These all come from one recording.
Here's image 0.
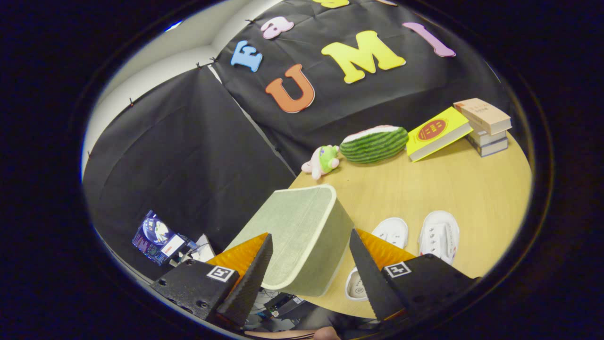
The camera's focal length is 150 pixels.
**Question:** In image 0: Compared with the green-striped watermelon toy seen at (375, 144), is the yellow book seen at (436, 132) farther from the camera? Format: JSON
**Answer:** {"answer": false}

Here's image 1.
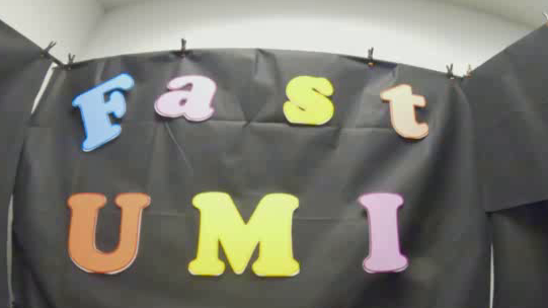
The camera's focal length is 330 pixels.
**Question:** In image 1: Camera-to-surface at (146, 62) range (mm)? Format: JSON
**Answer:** {"answer_mm": 1345}

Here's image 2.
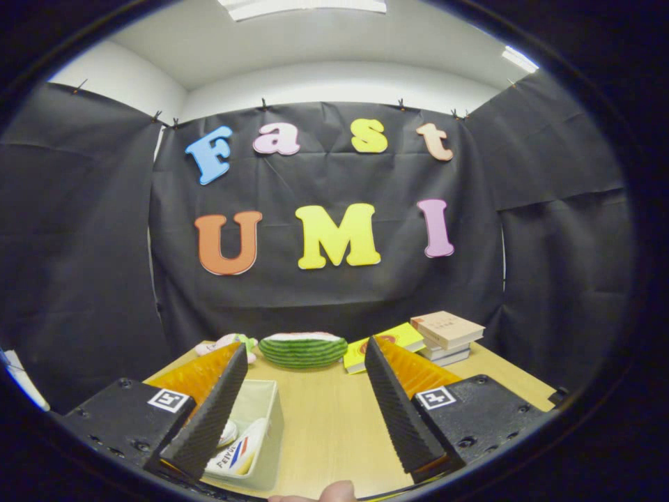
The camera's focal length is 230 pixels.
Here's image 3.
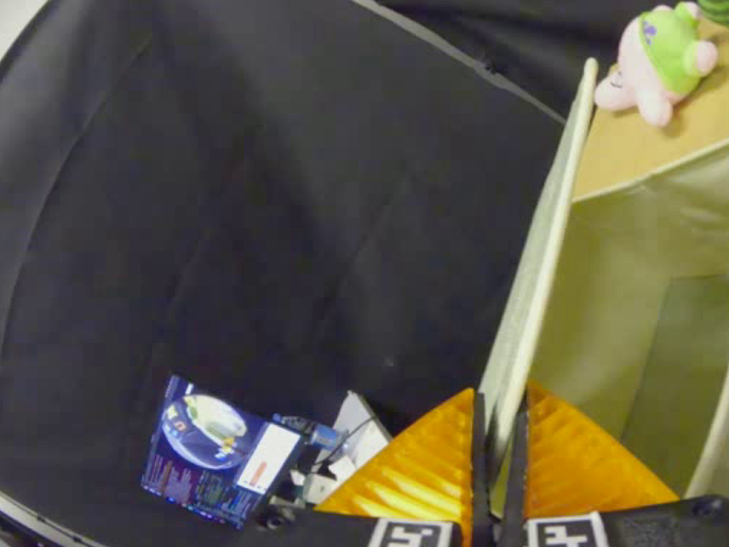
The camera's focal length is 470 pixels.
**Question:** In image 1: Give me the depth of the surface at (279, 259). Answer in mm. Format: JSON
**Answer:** {"answer_mm": 996}

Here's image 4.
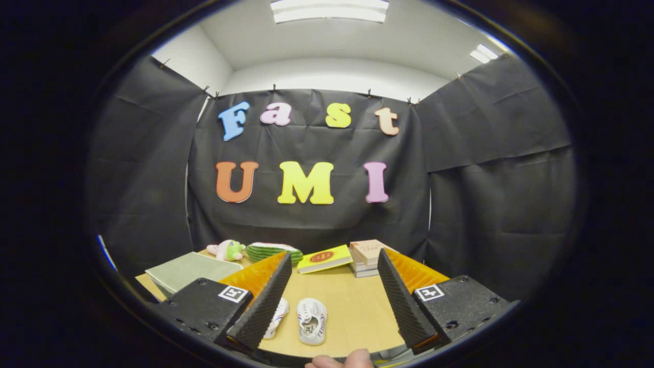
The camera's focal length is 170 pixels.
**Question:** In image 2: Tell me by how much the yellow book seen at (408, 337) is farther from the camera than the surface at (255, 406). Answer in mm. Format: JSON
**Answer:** {"answer_mm": 333}

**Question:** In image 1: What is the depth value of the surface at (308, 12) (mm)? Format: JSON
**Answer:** {"answer_mm": 1540}

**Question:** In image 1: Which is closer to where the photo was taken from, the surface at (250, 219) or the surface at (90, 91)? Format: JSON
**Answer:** {"answer": "surface at (250, 219)"}

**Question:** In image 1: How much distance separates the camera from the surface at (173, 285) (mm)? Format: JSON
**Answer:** {"answer_mm": 961}

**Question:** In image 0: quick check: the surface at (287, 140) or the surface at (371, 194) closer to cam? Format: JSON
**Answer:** {"answer": "surface at (371, 194)"}

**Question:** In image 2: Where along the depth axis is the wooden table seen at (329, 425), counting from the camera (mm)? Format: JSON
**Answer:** {"answer_mm": 349}

